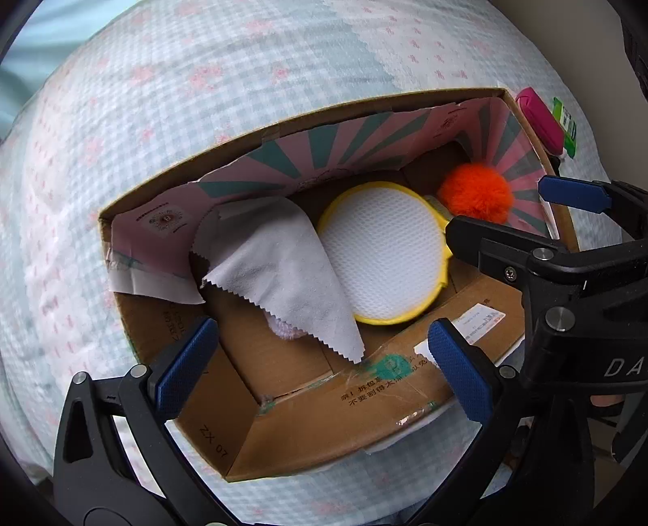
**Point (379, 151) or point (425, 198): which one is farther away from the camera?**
The farther one is point (425, 198).

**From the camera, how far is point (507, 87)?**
I'd estimate 25.5 centimetres.

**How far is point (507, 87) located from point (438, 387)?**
Roughly 43.0 centimetres in a straight line.

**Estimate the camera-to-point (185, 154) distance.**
20.5 centimetres from the camera.

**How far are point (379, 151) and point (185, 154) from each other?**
Roughly 18.1 centimetres in a straight line.

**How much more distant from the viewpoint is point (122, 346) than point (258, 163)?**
My estimate is 4.7 centimetres.

